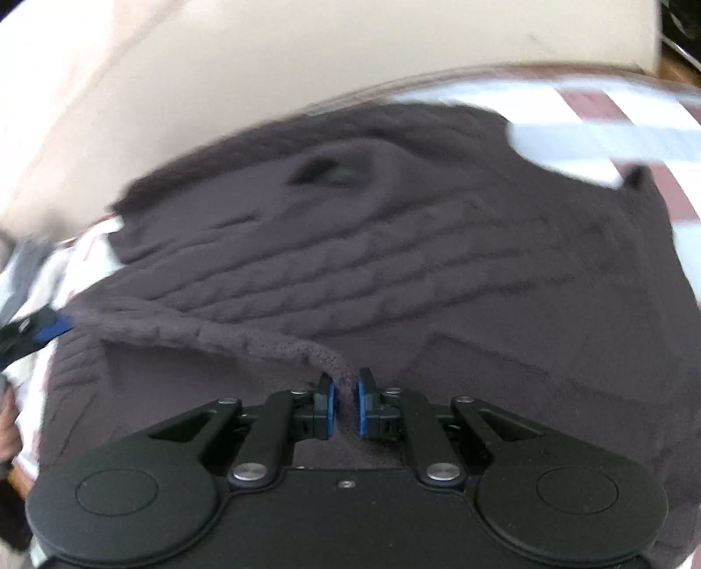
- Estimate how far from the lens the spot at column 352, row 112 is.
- The spot at column 352, row 112 appears at a camera distance of 0.245 m.
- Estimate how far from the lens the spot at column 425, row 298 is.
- The spot at column 425, row 298 appears at a camera distance of 0.175 m.
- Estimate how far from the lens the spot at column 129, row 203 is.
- The spot at column 129, row 203 appears at a camera distance of 0.333 m.
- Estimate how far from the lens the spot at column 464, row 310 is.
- The spot at column 464, row 310 appears at a camera distance of 0.169 m.
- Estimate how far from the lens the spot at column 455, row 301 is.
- The spot at column 455, row 301 appears at a camera distance of 0.171 m.
